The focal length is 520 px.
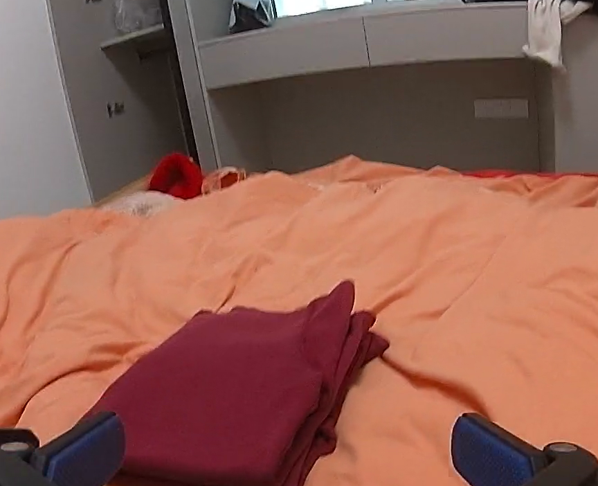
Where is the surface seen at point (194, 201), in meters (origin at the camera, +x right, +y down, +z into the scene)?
(-0.218, -0.088, 1.065)

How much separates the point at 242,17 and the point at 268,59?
1.023ft

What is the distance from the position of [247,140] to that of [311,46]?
67.0 centimetres

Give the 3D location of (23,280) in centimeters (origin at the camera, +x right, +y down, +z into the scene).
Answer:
(-47.9, 5.6, 80.3)

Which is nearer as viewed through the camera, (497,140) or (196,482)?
(196,482)

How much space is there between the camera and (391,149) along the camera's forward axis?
8.244ft

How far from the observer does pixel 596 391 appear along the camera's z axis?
1.159 ft

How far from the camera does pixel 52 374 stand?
0.50 m

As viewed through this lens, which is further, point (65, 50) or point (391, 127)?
point (391, 127)

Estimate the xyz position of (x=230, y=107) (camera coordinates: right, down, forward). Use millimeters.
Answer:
(-313, -628, 2304)

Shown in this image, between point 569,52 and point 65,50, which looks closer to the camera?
point 569,52

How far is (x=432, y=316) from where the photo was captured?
543 millimetres

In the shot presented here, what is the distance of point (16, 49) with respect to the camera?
5.956 feet

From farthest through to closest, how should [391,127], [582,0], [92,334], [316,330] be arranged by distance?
[391,127] → [582,0] → [92,334] → [316,330]

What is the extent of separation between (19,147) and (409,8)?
1635 mm

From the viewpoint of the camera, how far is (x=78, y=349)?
1.778ft

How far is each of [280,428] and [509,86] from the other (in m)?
2.30

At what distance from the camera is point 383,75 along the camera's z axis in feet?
7.80

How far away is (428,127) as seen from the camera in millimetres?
2411

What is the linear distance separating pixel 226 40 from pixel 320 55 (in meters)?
0.40

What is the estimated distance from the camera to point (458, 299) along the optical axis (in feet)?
1.85

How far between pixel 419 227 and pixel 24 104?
6.000 ft

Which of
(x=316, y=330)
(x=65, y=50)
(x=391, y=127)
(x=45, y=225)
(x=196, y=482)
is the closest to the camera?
(x=196, y=482)
